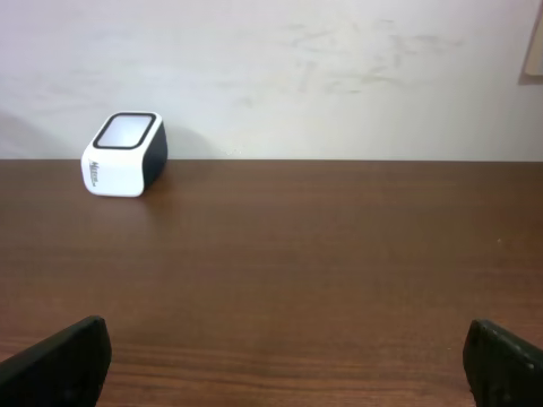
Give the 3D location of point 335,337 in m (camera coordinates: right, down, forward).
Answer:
(0.053, 0.111, 0.302)

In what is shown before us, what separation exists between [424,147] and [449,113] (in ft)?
0.213

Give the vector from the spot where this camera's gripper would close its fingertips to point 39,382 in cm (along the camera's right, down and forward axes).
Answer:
(-4.7, -0.1, -2.4)

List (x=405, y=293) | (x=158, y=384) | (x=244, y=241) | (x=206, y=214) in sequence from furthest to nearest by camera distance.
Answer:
1. (x=206, y=214)
2. (x=244, y=241)
3. (x=405, y=293)
4. (x=158, y=384)

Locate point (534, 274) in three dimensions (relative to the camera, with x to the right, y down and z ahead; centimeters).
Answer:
(26.6, 7.2, 35.9)

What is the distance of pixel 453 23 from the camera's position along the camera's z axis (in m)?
0.512

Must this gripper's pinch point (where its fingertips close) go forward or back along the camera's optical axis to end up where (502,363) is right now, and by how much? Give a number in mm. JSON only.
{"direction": "back", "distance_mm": 18}

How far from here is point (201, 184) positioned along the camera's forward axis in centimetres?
55.8

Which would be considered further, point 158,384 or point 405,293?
point 405,293

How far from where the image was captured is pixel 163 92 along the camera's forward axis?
59.4 cm

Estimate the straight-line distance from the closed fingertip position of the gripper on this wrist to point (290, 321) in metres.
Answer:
0.234

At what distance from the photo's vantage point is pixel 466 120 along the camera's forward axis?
0.577 metres

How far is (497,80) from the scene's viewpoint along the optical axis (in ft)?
1.782

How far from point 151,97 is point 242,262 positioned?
0.355m

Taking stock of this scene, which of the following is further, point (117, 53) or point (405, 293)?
point (117, 53)

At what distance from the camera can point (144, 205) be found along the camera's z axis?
0.507m

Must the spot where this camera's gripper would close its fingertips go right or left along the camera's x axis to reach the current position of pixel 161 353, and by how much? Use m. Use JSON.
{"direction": "left", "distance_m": 0.091}

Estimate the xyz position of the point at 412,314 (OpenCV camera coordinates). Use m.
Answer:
(0.125, 0.098, 0.319)

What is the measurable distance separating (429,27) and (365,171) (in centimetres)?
22.6

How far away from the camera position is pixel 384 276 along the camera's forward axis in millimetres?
365

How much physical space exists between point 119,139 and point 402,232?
40.4 cm

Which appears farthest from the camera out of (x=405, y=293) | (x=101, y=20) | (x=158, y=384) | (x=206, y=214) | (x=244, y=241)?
(x=101, y=20)

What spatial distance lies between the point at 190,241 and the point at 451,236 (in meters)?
0.305

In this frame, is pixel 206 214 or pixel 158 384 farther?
pixel 206 214

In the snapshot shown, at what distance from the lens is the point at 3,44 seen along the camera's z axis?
57.7cm

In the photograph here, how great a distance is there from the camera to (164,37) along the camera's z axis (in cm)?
55.4

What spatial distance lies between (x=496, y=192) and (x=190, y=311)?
446 mm
